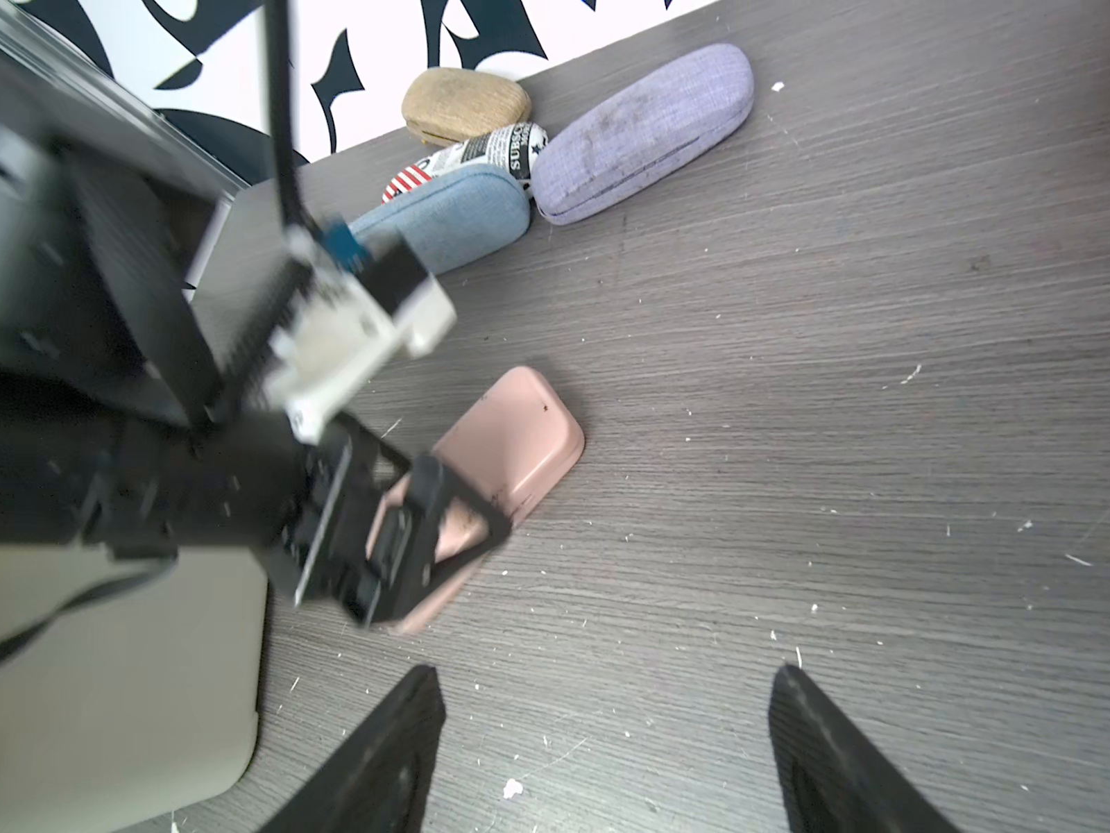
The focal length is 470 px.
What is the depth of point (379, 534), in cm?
19.1
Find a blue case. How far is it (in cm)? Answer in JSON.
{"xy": [463, 215], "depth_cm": 33.7}
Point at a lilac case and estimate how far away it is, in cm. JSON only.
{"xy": [661, 123], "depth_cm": 29.4}
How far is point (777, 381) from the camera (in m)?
0.25
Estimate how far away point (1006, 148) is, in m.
0.24
